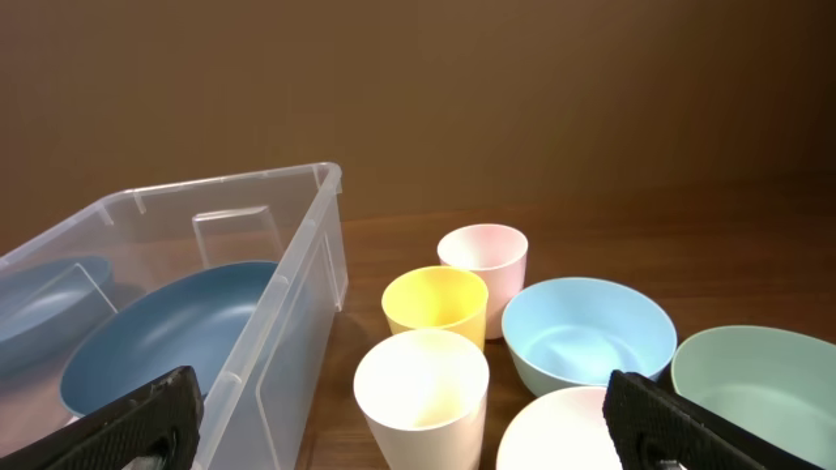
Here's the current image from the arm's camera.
At what distance from the camera does the blue bowl at (584,327) appear? Answer in centimeters. Number only.
36.3
Tell me whether the jaws would still fall short of the mint green round bowl at (753,372) once pushed 7.1 cm along their axis. (Y/N)
Y.
Looking at the image, does the blue bowl at (584,327) sit to the right of the end effector? (Y/N)
Y.
